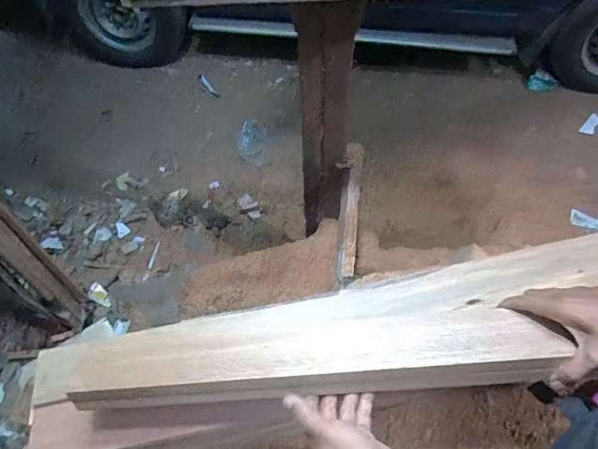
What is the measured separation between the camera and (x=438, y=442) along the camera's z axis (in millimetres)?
754

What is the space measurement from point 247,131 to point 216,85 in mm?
492

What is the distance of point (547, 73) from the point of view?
2.32 m

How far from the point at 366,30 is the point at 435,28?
32.8 cm

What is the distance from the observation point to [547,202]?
1.95 m

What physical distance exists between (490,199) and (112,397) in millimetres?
1748

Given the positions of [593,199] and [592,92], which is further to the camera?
[592,92]

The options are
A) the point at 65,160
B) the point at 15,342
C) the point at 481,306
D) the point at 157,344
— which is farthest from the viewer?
the point at 65,160

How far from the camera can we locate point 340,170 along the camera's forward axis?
1.28 metres

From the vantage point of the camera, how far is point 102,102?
226.1 centimetres

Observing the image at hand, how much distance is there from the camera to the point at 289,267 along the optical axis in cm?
137.0

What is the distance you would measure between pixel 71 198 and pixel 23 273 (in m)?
0.90

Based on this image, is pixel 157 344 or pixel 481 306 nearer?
pixel 157 344

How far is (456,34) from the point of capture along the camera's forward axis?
219.0 centimetres

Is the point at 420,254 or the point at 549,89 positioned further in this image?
the point at 549,89

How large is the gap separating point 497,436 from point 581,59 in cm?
210.3

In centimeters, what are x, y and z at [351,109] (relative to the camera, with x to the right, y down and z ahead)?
(24.1, -53.1, 210.3)

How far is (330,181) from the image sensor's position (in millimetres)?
1331

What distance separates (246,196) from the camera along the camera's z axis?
2.01 m

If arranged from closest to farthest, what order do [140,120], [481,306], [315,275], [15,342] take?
[481,306]
[315,275]
[15,342]
[140,120]

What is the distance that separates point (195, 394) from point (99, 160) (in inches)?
70.58

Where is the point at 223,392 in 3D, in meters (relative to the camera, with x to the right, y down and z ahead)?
(-0.092, 0.204, 0.554)

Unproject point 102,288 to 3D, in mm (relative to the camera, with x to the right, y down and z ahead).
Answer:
(-694, 225, 1598)
